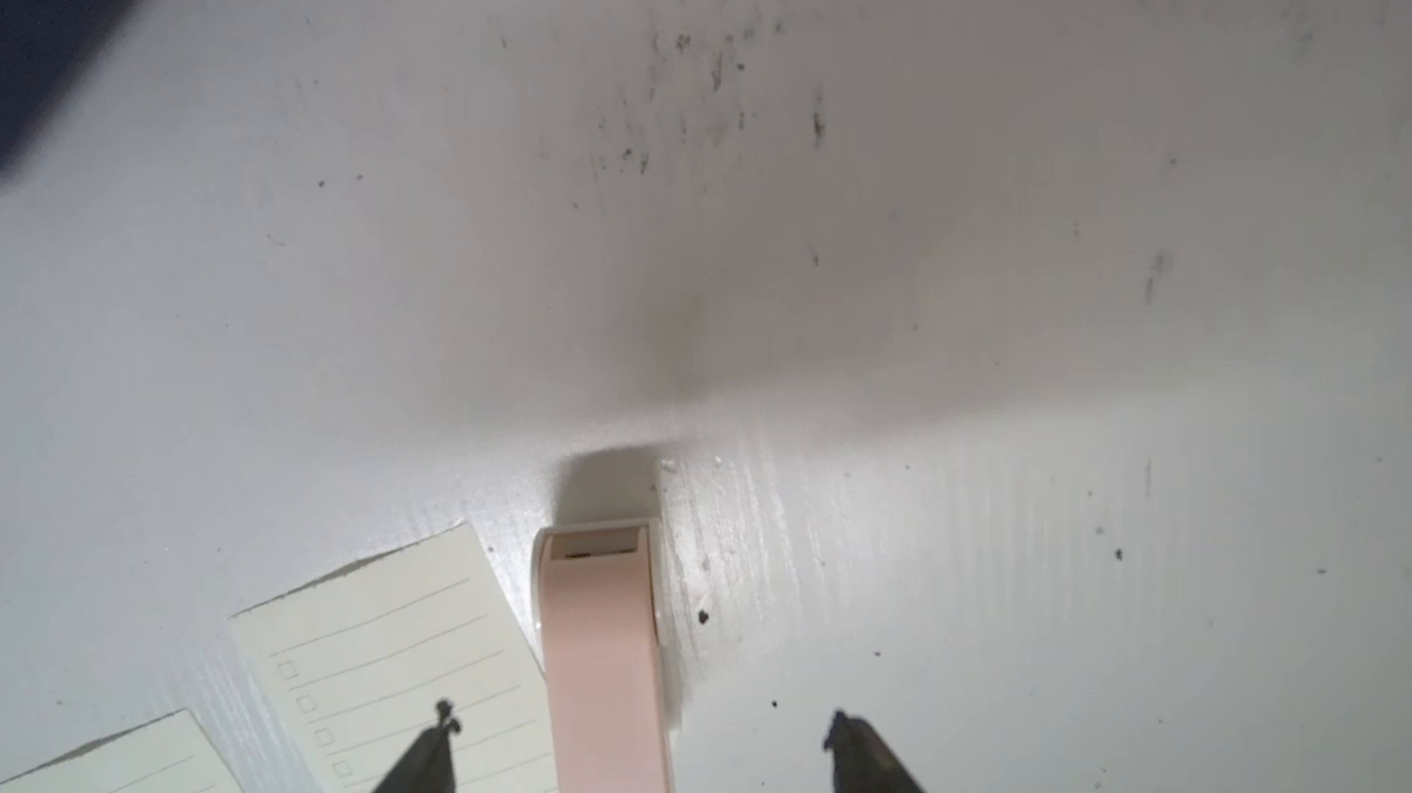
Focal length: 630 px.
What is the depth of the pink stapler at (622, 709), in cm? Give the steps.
Physical size ≈ 2.3 cm
Opposite edges: (550, 715), (665, 706)
Size in pixels = √((665 - 550)² + (715 - 706)²) = 115 px
Distance from the camera = focal length · physical size / size in pixels = 630 · 2.3 / 115 = 12.6 cm
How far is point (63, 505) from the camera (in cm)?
15.5
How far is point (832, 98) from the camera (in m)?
0.129
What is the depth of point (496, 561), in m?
0.156
